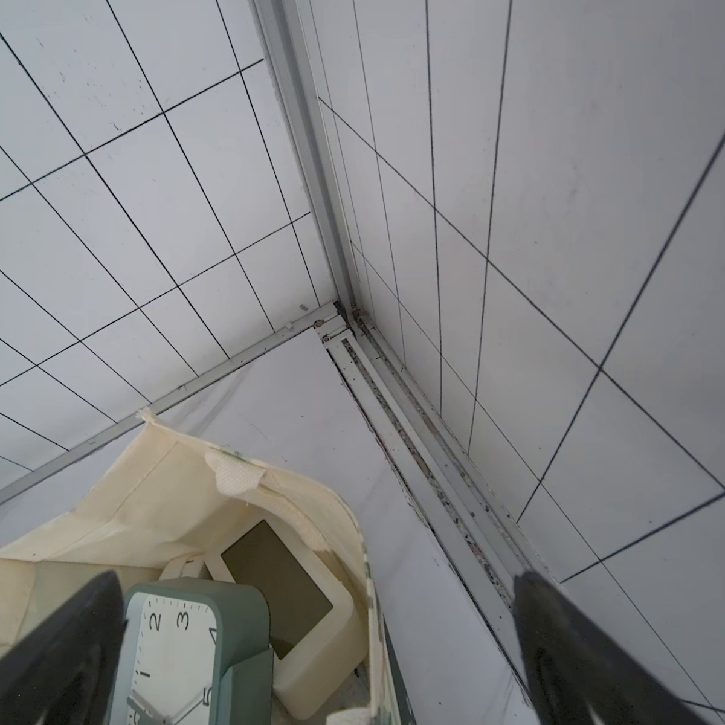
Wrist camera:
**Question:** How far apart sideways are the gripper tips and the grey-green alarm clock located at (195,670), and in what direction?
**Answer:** It comes to 2.9 inches to the left.

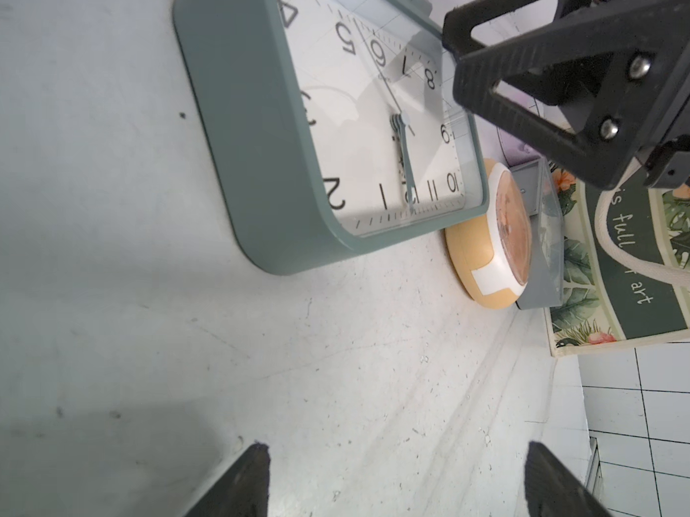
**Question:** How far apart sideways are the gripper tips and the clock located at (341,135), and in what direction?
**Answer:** It comes to 0.7 inches to the left.

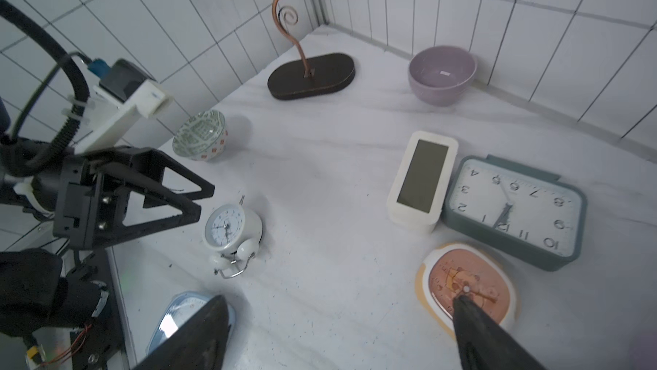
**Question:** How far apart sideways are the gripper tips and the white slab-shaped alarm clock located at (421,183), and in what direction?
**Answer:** It comes to 4.5 inches to the right.

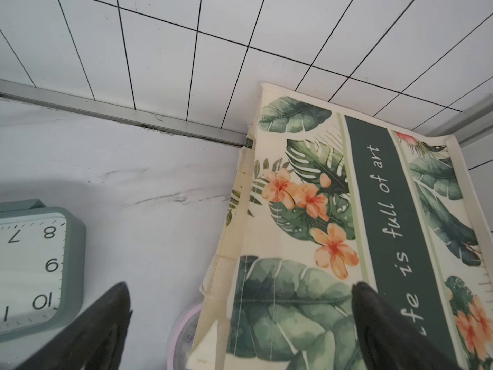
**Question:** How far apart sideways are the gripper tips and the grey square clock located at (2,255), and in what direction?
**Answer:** It comes to 8.2 inches to the left.

